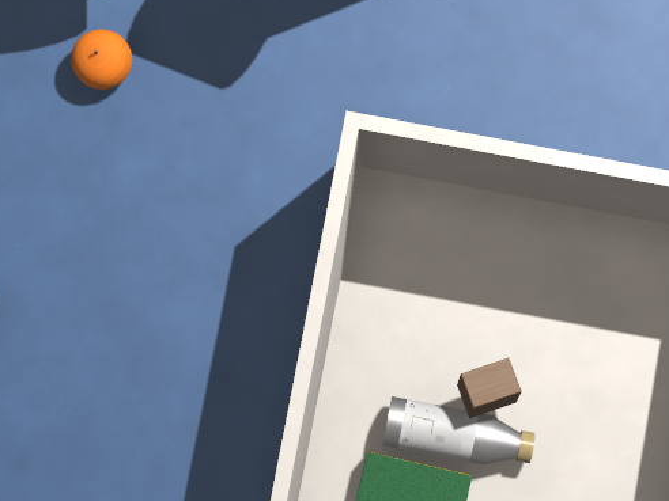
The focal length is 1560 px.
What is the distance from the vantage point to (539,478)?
1.537 meters

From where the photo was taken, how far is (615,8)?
1586mm

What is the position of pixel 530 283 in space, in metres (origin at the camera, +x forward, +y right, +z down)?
(1.557, 0.197, 0.033)

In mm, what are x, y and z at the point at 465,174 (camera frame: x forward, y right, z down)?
(1494, 126, -73)

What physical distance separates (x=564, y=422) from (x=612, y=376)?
66 mm

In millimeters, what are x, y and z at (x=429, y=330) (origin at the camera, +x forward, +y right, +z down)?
(1555, 94, 80)

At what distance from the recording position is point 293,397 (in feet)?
4.385

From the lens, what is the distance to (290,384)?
1557 millimetres

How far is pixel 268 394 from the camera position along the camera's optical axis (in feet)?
5.108

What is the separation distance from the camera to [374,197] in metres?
1.571

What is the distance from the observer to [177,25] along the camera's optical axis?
1598 millimetres

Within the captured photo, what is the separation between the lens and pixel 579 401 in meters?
1.544

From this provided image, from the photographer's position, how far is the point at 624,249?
61.31 inches
